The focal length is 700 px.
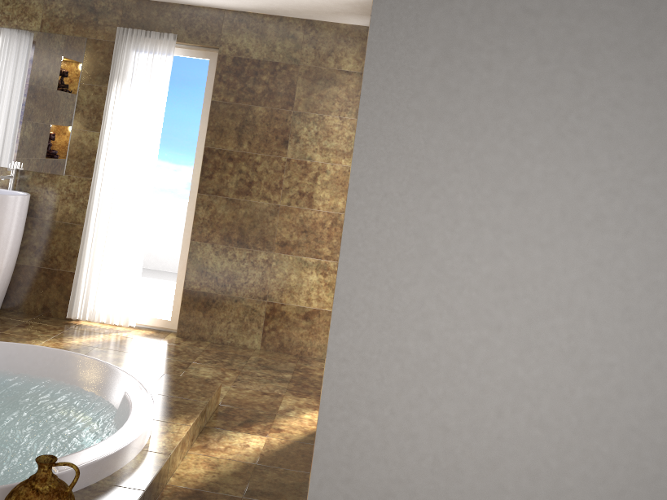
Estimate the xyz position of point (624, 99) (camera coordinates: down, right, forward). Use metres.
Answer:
(-0.30, 0.60, 1.41)

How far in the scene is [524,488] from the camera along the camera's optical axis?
1.52m

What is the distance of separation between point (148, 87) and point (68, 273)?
153cm

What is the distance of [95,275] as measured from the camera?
5436 millimetres

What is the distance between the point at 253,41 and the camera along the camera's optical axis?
5.20 m

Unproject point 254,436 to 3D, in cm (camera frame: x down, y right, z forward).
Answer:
(94, -41, 391)

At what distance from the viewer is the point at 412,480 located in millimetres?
1534

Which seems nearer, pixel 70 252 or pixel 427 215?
pixel 427 215

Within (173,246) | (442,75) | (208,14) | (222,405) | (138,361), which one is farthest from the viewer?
(173,246)

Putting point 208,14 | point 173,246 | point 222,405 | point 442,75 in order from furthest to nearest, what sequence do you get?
point 173,246 > point 208,14 > point 222,405 > point 442,75

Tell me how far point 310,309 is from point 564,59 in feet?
13.6

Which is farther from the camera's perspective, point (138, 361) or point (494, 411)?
point (138, 361)

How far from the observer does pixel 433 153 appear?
145 cm

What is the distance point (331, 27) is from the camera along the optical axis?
514 cm

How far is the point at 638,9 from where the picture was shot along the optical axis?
1.39 m

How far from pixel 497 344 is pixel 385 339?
22 centimetres

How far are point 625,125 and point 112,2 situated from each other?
4755 mm

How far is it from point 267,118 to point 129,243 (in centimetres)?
140

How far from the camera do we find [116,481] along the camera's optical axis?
9.78 feet

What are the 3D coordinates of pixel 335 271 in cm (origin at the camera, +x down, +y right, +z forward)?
(15, 1, 536)

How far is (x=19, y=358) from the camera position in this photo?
4.12 m

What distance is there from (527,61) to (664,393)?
71cm

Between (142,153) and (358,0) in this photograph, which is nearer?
(358,0)
